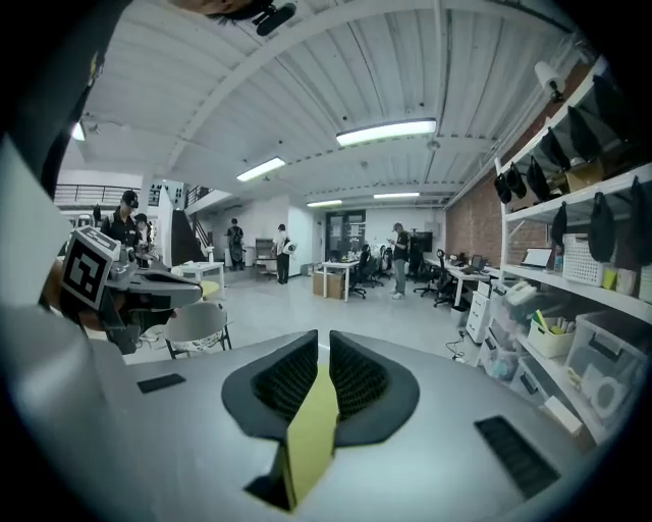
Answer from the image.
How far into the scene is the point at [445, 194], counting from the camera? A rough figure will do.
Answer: 356 cm
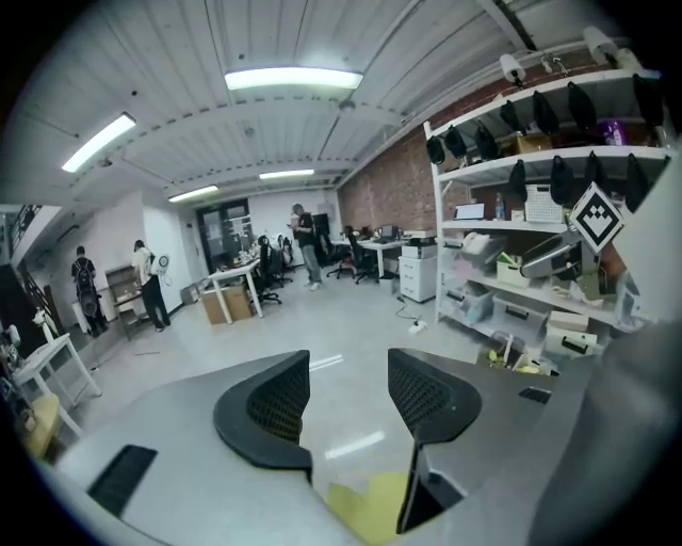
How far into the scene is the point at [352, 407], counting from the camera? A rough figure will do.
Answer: 82 cm
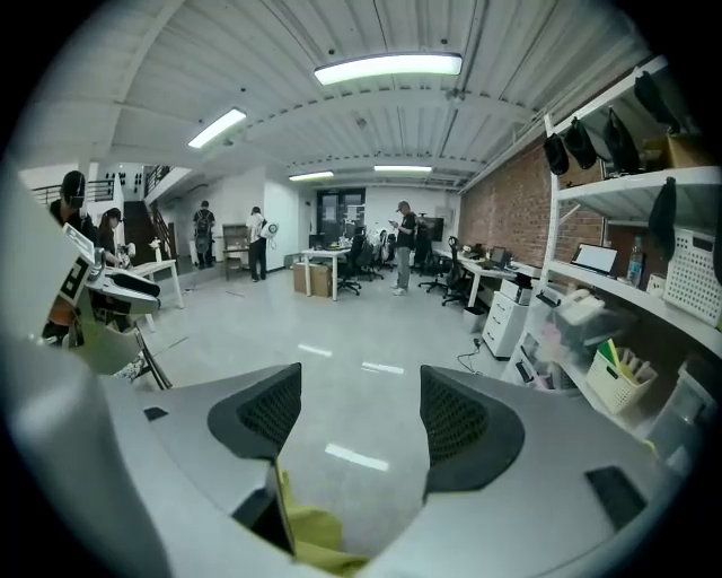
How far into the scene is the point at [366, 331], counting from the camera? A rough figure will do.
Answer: 184 cm
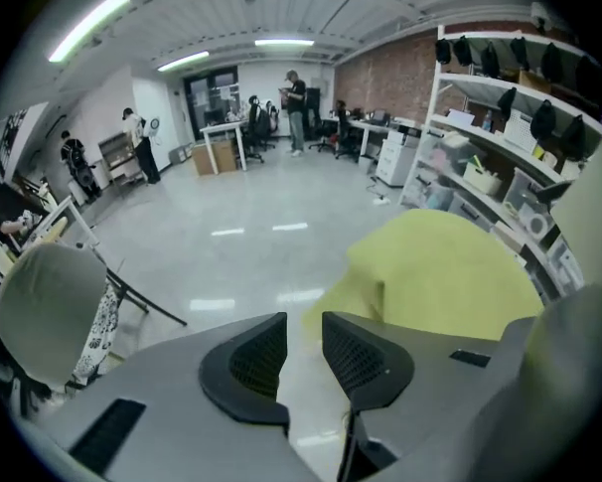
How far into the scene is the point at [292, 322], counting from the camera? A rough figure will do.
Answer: 71 cm
